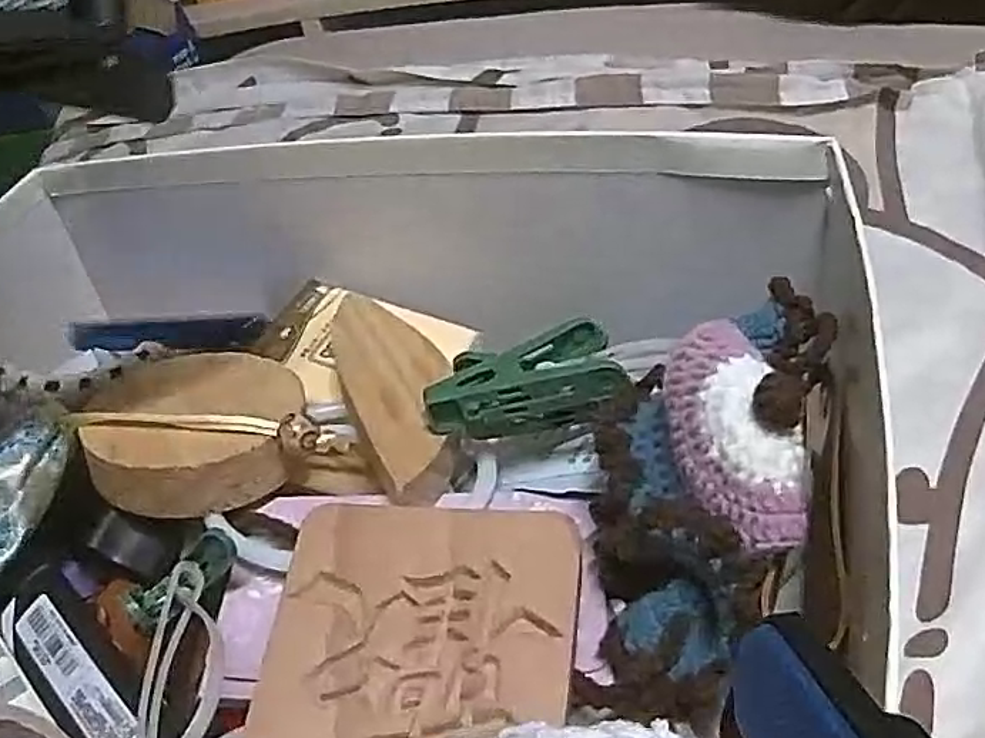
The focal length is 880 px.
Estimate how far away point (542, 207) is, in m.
0.28
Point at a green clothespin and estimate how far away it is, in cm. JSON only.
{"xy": [530, 386], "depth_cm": 22.9}
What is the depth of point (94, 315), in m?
0.39
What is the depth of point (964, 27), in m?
0.47
